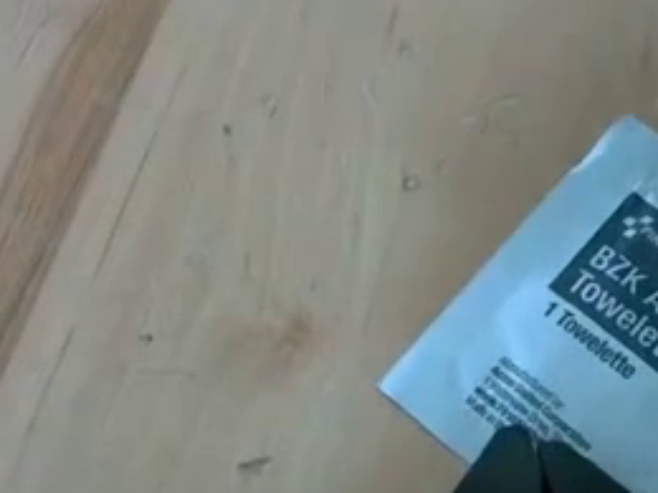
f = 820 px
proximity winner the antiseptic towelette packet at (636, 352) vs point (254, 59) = the antiseptic towelette packet at (636, 352)
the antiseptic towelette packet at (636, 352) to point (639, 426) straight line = 1.0 cm
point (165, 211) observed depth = 12.0 cm
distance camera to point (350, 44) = 13.6 cm
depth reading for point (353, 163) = 12.4 cm
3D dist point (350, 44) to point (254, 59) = 1.5 cm
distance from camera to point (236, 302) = 11.3 cm
